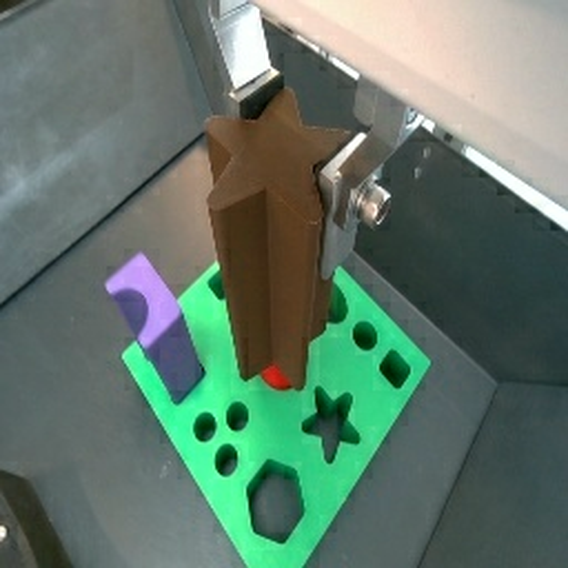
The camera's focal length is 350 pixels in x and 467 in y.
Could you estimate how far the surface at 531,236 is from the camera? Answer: About 31.7 cm.
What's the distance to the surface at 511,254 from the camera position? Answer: About 33.4 cm.
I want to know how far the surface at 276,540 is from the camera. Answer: About 33.5 cm.
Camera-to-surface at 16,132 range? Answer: About 43.3 cm.
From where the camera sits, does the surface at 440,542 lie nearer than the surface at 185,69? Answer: Yes.
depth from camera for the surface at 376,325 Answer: About 37.7 cm.
